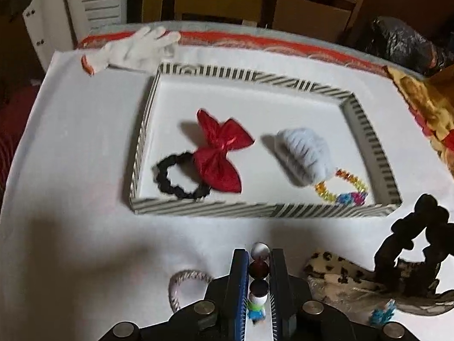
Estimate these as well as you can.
If a gradient fades the image to black at its top edge, which of the white glove at (139, 52) or the pale blue fluffy scrunchie at (303, 150) would be dimmed more?
the white glove
If objects were handed over in order from the top of the image to the bottom, which of the white glove at (139, 52) or the pale blue fluffy scrunchie at (303, 150) would be handed over first?
the white glove
Which side of the pale blue fluffy scrunchie at (303, 150) needs a block so the white glove at (139, 52) can't slide sideways into it, left or right, from the camera's view?
left
Which way should the white glove at (139, 52) slide to reach the farther side edge of the photo, left or right?
right
